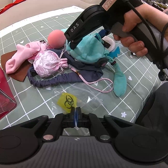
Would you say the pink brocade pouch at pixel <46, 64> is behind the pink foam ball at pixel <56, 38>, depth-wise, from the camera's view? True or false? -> false
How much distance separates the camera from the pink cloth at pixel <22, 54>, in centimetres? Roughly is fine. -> 18 centimetres
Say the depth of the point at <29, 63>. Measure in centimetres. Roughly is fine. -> 21 centimetres
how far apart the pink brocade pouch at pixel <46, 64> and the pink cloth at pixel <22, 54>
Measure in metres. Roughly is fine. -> 0.07 metres
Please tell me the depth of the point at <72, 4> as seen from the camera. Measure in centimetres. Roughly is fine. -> 51 centimetres
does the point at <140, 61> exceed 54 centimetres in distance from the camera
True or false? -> false
